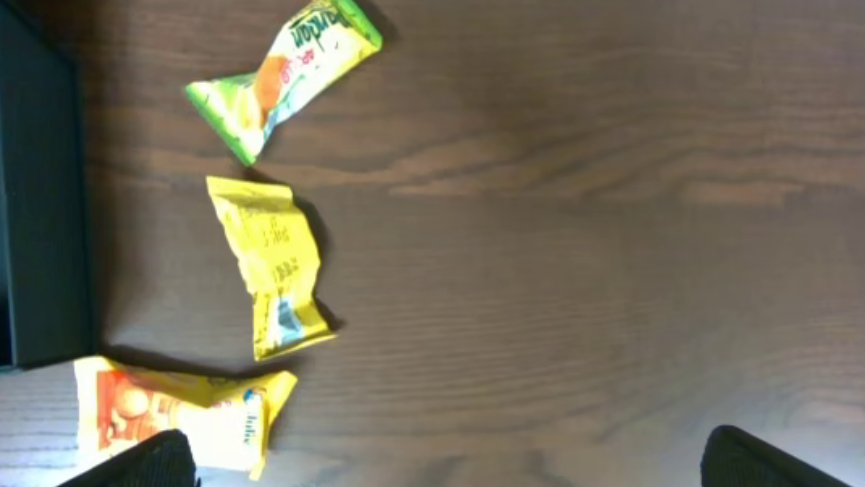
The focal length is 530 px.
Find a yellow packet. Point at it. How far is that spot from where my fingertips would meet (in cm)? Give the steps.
Where the fingertips would meet: at (438, 468), depth ≈ 9.5 cm
Yellow packet: at (138, 402), depth ≈ 28.0 cm
Ahead = object depth − fingertip depth = 28.0 − 9.5 = 18.5 cm
Right of the fingertips ≈ -16.2 cm
Down from the fingertips ≈ 3.3 cm
Total distance = √(ahead² + right² + down²) = √(18.5² + (-16.2)² + 3.3²) = 24.8 cm
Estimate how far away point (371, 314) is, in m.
0.352
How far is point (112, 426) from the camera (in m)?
0.284
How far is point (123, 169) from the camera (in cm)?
32.4
